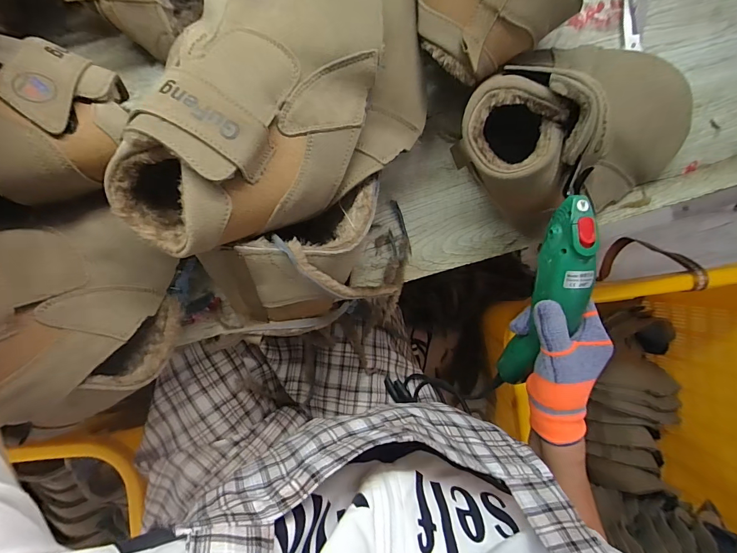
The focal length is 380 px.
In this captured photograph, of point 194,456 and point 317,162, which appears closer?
point 317,162

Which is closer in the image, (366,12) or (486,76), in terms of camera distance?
(366,12)

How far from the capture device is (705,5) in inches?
16.10

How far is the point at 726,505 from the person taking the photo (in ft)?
2.622

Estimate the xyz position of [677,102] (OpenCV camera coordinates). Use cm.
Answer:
(31.6, -17.8, 38.7)

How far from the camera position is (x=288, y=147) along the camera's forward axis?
0.922 ft

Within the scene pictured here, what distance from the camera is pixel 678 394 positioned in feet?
2.726

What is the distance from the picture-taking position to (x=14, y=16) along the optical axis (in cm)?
38.0

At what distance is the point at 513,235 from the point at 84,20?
503mm

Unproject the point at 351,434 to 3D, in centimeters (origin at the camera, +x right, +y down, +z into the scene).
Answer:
(-1.2, 11.2, 27.0)

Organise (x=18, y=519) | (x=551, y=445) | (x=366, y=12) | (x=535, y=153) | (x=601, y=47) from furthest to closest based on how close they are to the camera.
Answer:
(x=601, y=47), (x=551, y=445), (x=535, y=153), (x=366, y=12), (x=18, y=519)

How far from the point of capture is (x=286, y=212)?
0.295 metres

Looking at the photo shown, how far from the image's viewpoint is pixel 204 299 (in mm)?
401

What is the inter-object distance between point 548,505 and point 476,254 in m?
0.235

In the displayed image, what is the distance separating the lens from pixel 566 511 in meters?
0.254

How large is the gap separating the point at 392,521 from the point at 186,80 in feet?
1.023

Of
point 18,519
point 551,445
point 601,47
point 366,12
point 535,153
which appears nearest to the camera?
point 18,519

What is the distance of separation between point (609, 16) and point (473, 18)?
0.223 m

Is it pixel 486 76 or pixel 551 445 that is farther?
pixel 551 445

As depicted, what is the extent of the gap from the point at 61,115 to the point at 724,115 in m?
0.625

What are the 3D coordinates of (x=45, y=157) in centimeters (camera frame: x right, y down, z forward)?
(-23.8, -8.8, 27.9)

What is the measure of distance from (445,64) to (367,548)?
1.128 ft

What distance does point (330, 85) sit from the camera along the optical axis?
0.285 m
